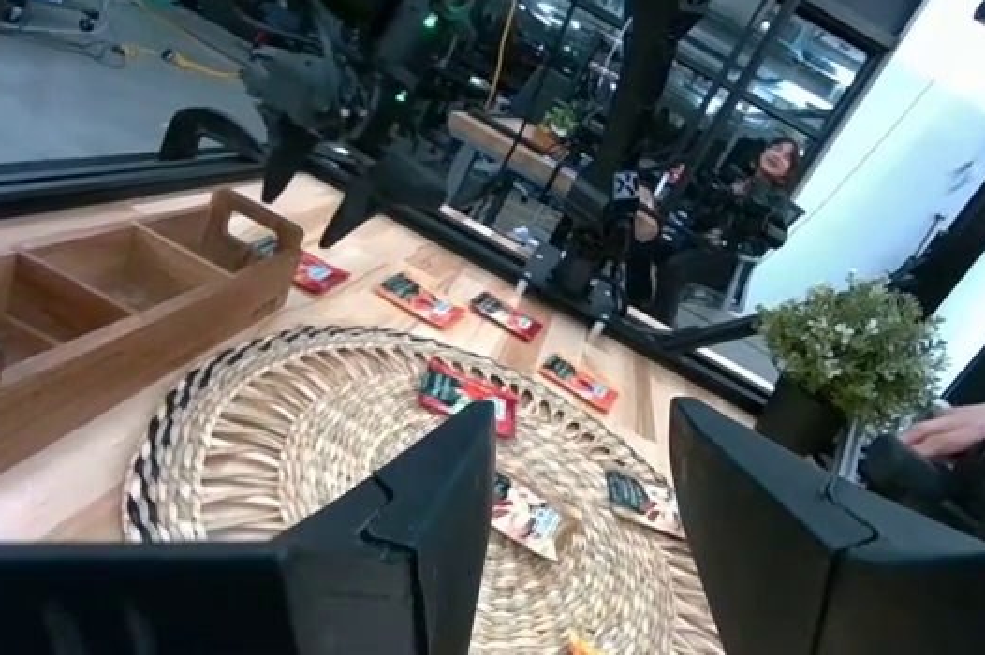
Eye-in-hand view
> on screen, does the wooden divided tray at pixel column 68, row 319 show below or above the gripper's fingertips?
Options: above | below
above
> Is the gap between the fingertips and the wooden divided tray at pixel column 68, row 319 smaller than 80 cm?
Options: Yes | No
Yes
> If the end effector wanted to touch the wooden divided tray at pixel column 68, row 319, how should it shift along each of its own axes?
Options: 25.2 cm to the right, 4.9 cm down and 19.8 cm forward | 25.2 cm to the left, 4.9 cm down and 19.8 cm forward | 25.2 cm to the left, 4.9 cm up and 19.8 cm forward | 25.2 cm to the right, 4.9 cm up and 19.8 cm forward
25.2 cm to the left, 4.9 cm down and 19.8 cm forward
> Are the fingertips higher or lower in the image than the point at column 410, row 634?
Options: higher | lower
higher
